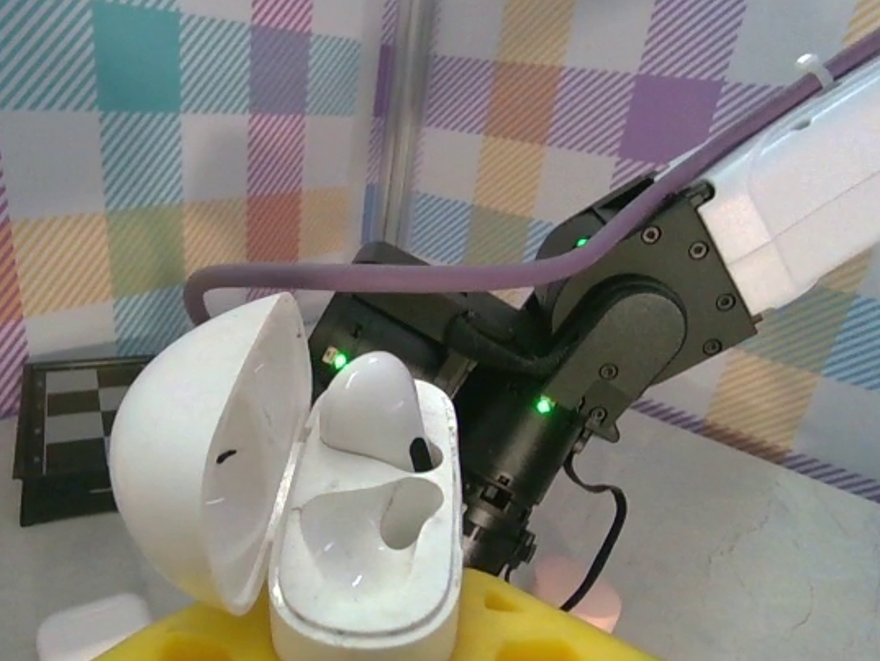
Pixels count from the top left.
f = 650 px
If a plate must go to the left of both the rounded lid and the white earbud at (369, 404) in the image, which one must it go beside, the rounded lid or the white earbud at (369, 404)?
the rounded lid
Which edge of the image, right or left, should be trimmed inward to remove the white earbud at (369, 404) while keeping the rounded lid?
right
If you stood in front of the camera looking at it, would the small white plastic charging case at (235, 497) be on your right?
yes
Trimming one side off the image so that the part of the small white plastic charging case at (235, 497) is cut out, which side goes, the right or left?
left
